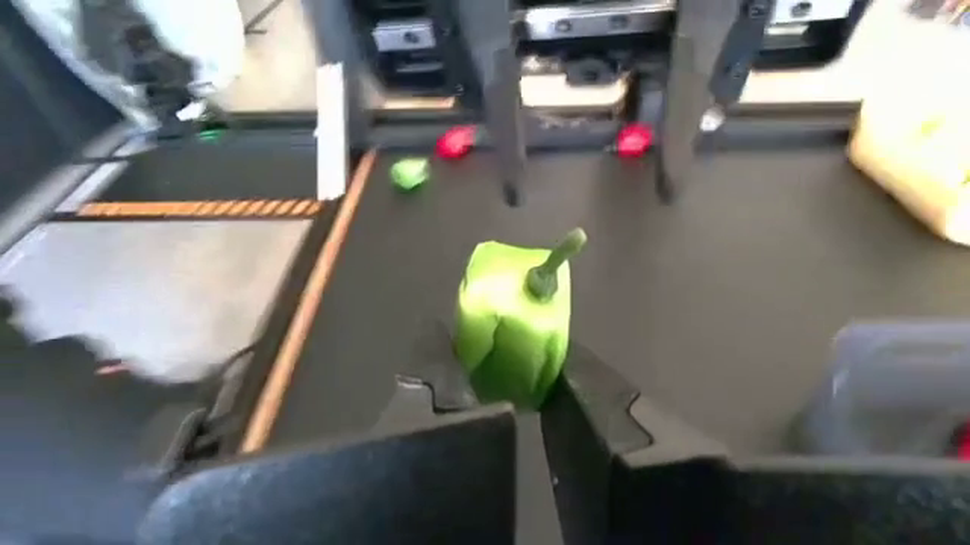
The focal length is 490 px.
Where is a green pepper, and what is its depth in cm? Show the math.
Position in the image: (513, 292)
Opposite edges: (458, 302), (569, 321)
Size in the image = √((569 − 458)² + (321 − 302)²) = 113 px
Actual size ≈ 2.0 cm
Depth = focal length × actual size / size in the image = 490 × 2.0 / 113 = 8.7 cm
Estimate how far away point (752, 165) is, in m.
0.586
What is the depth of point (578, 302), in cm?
43.5
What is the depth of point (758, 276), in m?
0.453
